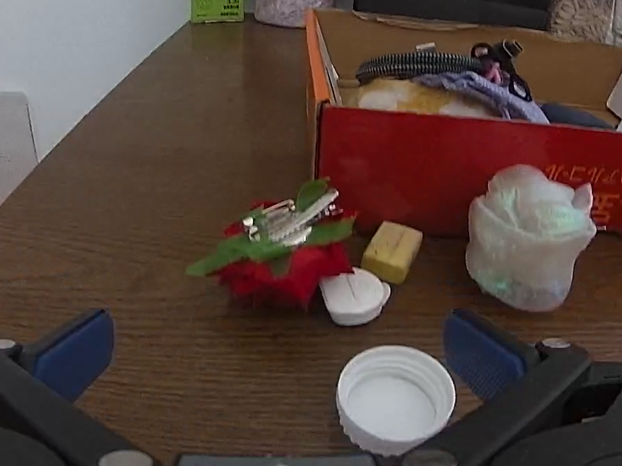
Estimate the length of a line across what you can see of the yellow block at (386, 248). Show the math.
Real size ≈ 2.3 cm
Edge pixels: (370, 240), (412, 261)
Size in pixels = √((412 - 370)² + (261 - 240)²) = 47 px
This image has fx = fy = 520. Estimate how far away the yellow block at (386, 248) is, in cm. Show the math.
Depth = focal length · real size / size in pixels = 520 · 2.3 / 47 = 25.4 cm
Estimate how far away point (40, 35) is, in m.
0.81
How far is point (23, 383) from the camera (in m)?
0.08
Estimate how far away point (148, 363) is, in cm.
19.3
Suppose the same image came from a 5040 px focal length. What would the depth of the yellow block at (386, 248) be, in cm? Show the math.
Depth = focal length · real size / size in pixels = 5040 · 2.3 / 47 = 246.6 cm
